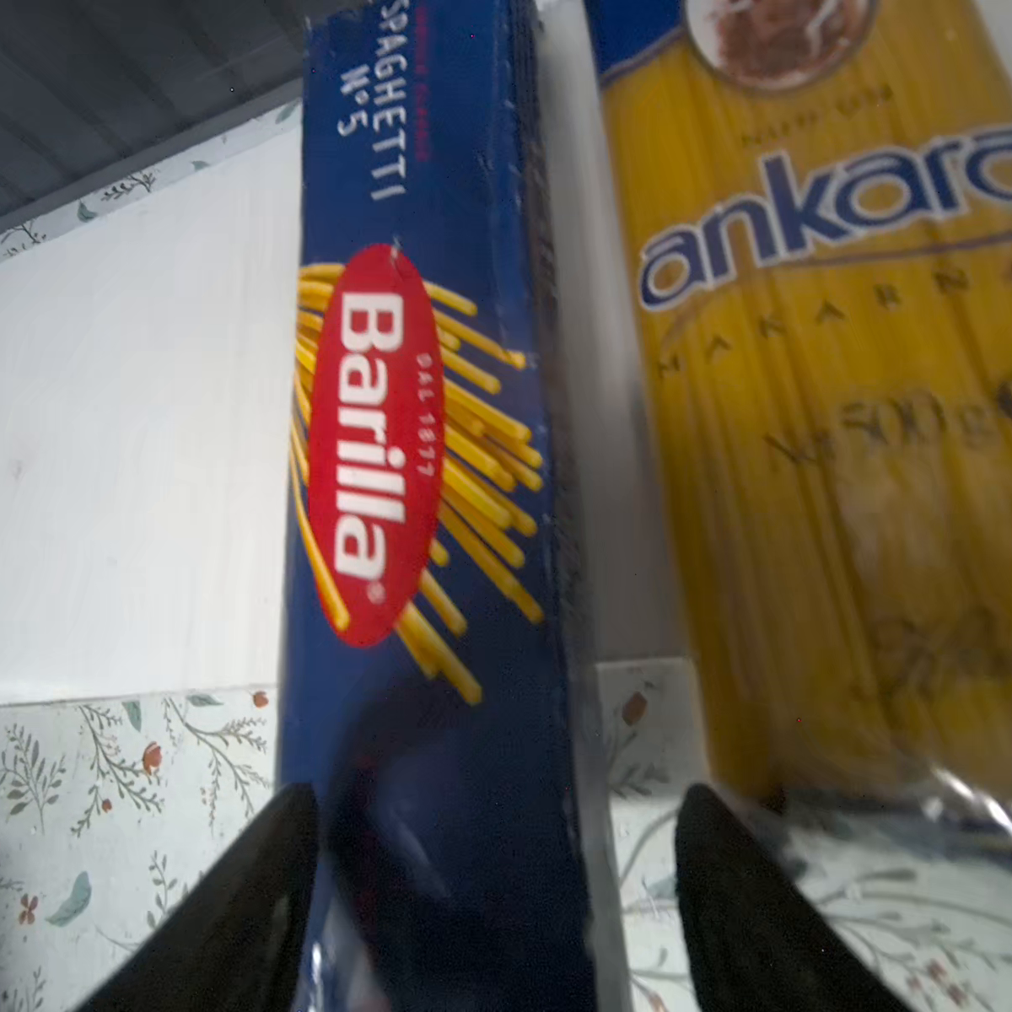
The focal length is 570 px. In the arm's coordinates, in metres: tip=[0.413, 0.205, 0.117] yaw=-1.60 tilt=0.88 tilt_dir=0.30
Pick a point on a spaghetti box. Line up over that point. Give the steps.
Spaghetti box: at (427, 644)
Where the gripper would land: (489, 817)
Offset right in the picture ~ -0.010 m
Offset up in the picture ~ 0.026 m
Picture right, in the arm's axes = (cos(yaw), sin(yaw)) = (cos(-1.60), sin(-1.60)) = (-0.029, -1.000)
Picture up, in the arm's axes = (-sin(yaw), cos(yaw)) = (1.000, -0.029)
Move = offset right * picture right + offset up * picture up = -0.010 * (-0.029, -1.000) + 0.026 * (1.000, -0.029) = (0.026, 0.009) m
New position = tip + move = (0.413, 0.205) + (0.026, 0.009) = (0.439, 0.214) m
Length of the move = sqrt(0.026**2 + 0.009**2) = 0.028 m
Lined up to begin with (within 0.02 m)? 0.028 >= 0.02, so no
